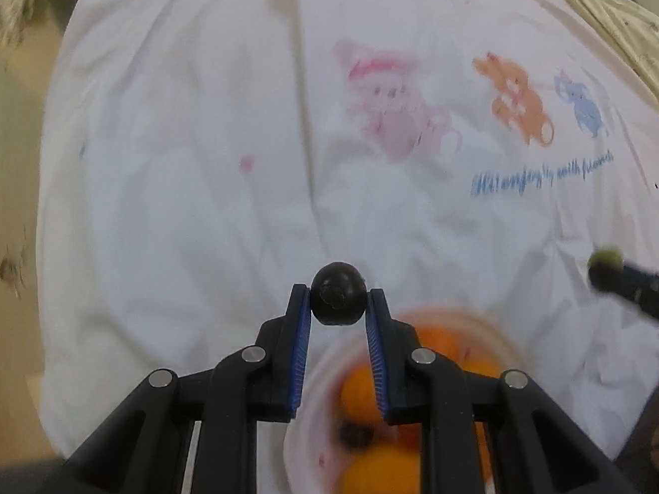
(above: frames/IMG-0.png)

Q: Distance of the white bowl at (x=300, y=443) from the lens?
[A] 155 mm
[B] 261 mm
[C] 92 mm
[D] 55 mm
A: A
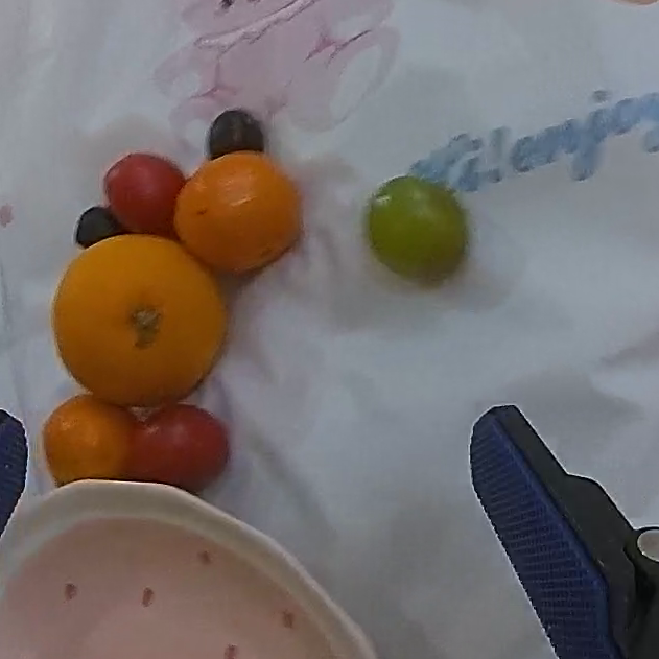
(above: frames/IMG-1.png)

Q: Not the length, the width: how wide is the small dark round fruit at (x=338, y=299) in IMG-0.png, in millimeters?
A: 23 mm.
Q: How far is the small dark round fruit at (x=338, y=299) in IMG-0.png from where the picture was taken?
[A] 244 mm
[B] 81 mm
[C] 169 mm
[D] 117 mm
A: D
